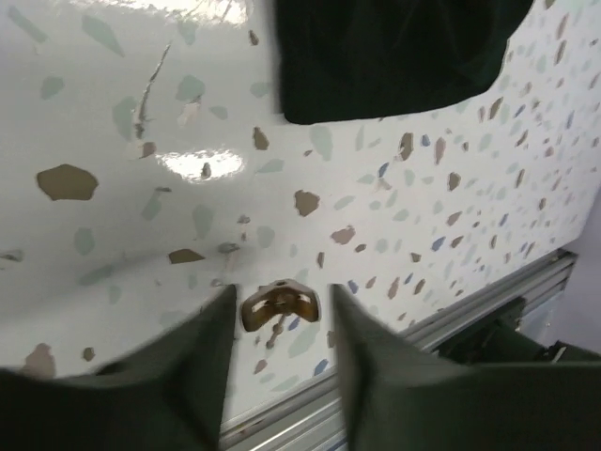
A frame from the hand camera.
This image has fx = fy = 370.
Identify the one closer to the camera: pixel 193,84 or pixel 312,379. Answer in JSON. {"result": "pixel 193,84"}
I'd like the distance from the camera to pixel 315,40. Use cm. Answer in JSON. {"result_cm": 16.0}
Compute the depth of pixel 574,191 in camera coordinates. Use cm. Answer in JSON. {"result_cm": 50.8}
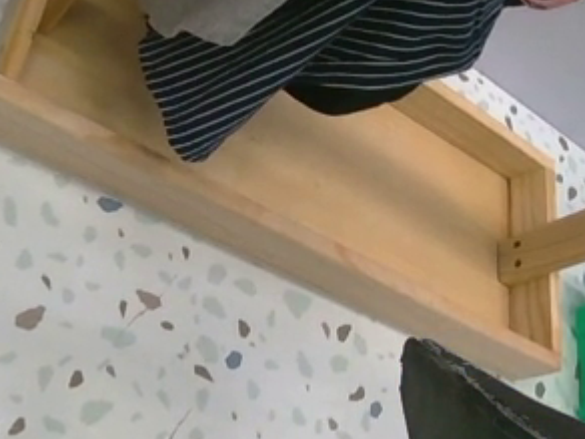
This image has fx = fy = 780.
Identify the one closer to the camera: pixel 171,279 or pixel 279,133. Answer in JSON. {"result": "pixel 171,279"}
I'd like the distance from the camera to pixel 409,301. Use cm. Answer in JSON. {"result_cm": 65.4}
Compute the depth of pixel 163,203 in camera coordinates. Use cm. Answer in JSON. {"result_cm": 55.3}
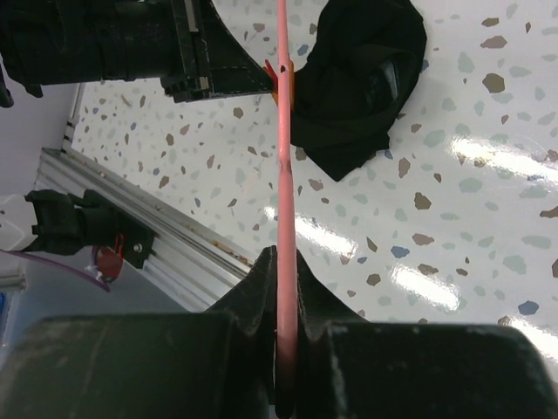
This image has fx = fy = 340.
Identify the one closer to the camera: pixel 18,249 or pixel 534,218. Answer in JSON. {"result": "pixel 534,218"}
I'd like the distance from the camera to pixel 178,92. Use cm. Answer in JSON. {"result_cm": 30.4}
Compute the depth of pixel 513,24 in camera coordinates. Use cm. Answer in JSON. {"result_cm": 31.3}
